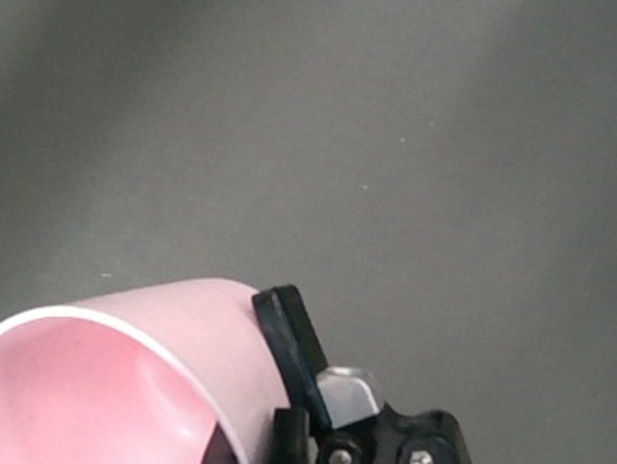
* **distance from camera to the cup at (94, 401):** 0.203 m
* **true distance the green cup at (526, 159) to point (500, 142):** green cup not found
